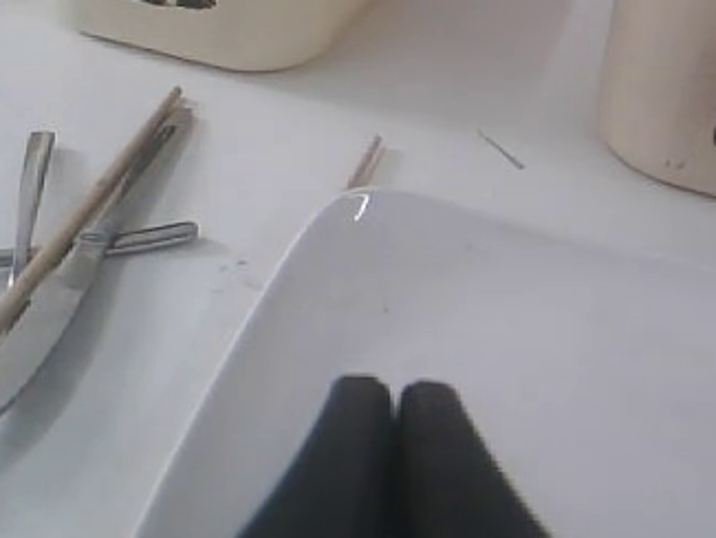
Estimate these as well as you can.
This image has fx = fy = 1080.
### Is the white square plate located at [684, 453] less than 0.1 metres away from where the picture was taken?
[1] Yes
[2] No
[2] No

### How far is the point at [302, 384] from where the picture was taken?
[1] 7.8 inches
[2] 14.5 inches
[2] 14.5 inches

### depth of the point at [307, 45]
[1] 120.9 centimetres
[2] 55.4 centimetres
[2] 55.4 centimetres

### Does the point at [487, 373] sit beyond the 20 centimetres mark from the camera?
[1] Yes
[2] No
[1] Yes

